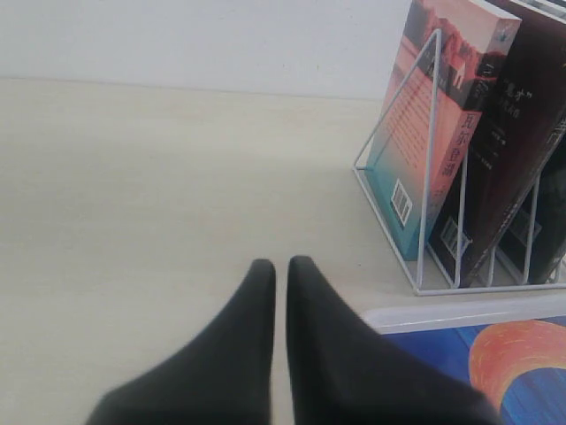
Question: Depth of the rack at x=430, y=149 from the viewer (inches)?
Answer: ~14.3 in.

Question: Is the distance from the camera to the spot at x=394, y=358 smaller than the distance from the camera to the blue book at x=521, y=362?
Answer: Yep.

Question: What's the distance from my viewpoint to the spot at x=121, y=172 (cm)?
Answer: ~47.0 cm.

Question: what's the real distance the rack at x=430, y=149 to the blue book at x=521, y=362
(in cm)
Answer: ~17.2 cm.

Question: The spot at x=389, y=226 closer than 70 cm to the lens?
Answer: Yep.

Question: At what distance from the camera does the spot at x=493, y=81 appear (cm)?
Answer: ~32.3 cm.

